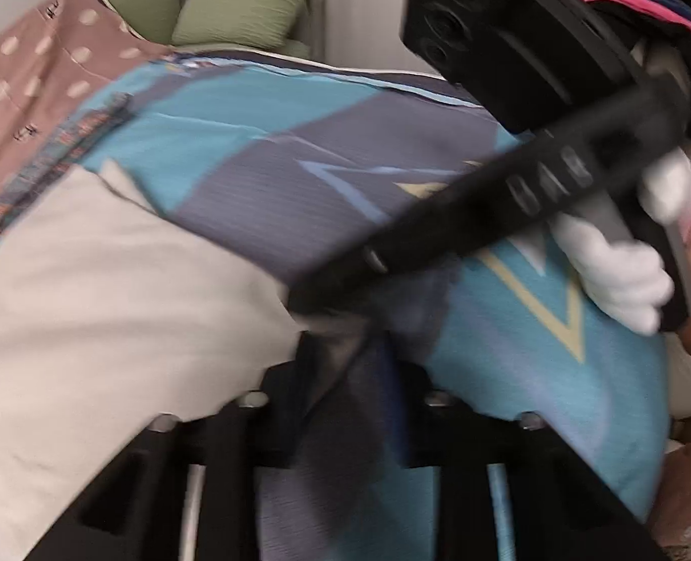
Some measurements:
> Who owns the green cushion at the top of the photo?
The photo can't show who owns the cushion.
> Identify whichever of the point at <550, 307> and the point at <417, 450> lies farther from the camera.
the point at <550, 307>
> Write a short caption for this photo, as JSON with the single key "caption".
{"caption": "Black grippers reach toward a cream cloth on a blue and grey patterned cover"}
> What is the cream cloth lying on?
a blue and grey patterned cover
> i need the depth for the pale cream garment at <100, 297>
approx. 116 mm
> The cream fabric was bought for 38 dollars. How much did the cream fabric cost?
38 dollars
